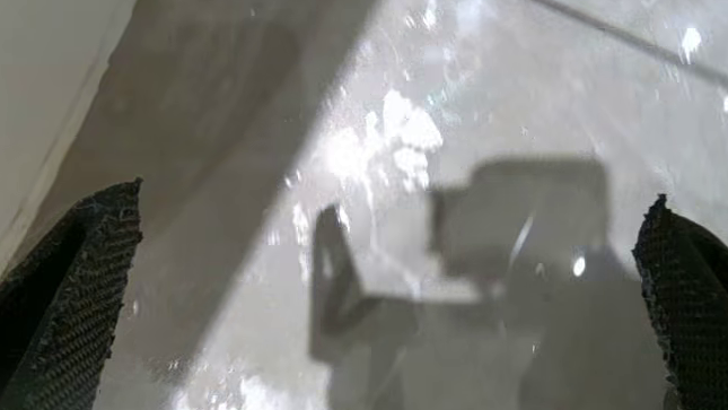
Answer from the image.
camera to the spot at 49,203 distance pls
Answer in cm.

Estimated at 30.0cm.

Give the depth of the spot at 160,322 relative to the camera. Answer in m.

I'd say 0.296m.

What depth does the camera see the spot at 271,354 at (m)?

About 0.291m.

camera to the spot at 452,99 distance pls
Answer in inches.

The depth is 11.5in.

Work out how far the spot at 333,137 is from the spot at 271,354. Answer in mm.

91mm or so.

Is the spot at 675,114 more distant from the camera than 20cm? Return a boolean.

True

